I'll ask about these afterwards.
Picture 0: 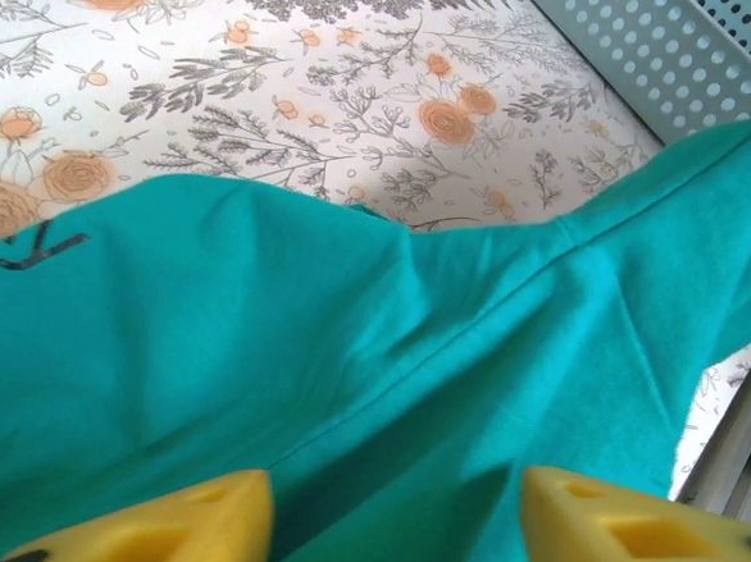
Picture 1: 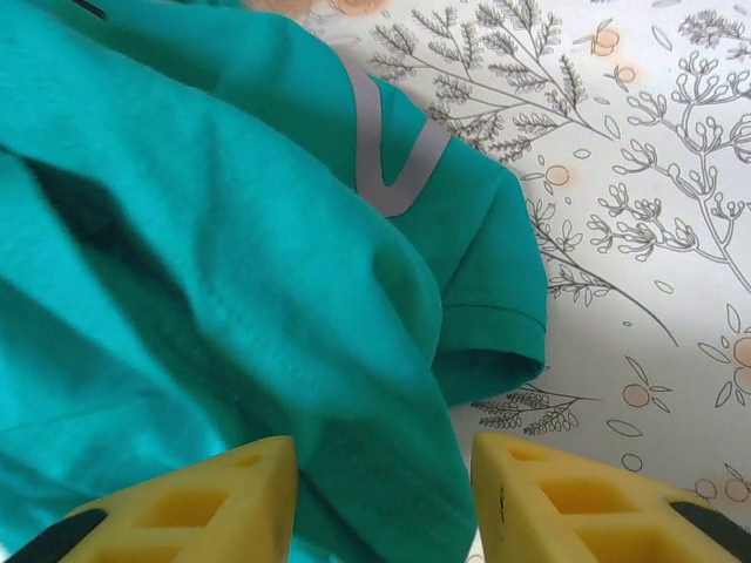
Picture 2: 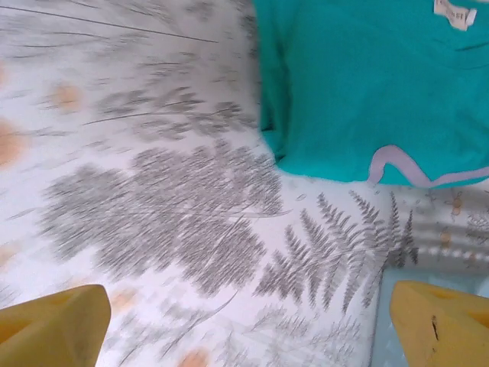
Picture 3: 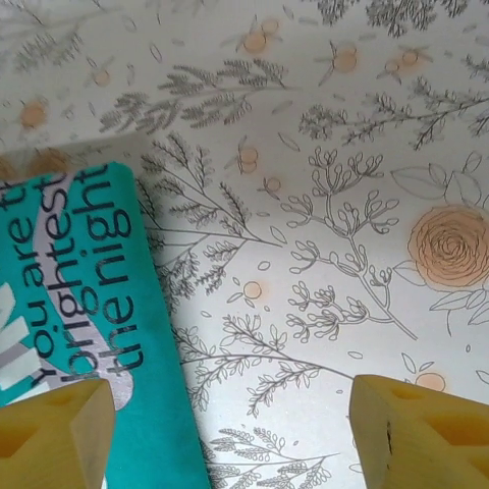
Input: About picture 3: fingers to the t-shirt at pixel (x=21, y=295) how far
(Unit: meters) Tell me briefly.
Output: About 0.14 m.
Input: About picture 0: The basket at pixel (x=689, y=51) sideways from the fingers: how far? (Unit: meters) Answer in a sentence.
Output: That's 0.22 m right.
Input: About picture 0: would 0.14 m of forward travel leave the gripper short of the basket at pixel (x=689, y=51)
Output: yes
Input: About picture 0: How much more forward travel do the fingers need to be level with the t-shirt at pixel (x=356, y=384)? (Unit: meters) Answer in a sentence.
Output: That'd be 0.02 m.
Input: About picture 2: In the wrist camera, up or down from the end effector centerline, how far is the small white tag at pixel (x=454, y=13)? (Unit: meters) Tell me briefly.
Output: About 0.09 m up.
